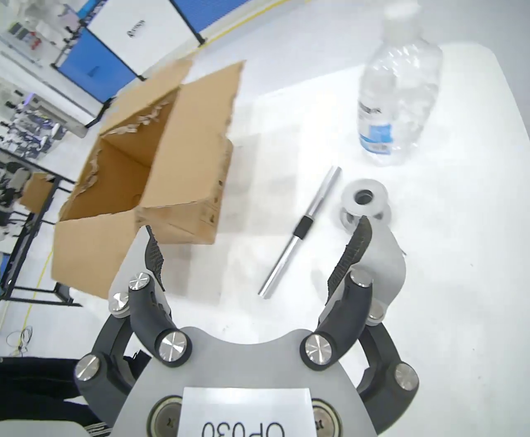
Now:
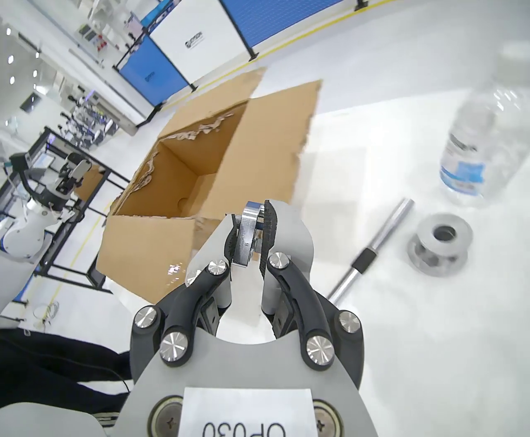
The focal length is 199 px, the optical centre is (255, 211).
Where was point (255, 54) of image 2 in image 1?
[203, 40]
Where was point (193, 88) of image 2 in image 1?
[143, 80]
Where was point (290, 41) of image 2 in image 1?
[240, 24]
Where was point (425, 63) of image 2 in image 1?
[369, 39]
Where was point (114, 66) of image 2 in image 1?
[52, 64]
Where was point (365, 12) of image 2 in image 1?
out of view
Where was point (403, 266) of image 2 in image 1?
[336, 227]
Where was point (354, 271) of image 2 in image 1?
[295, 238]
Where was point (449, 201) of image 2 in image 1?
[371, 163]
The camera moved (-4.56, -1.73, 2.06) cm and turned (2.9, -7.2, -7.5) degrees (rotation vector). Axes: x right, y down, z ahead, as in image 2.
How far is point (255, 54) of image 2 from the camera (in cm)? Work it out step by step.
In image 1: (203, 40)
Lens distortion: too large to triangulate
Depth ≈ 283.4 cm
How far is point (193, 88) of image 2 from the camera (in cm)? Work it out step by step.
In image 1: (143, 80)
Lens distortion: too large to triangulate
Depth ≈ 370.7 cm
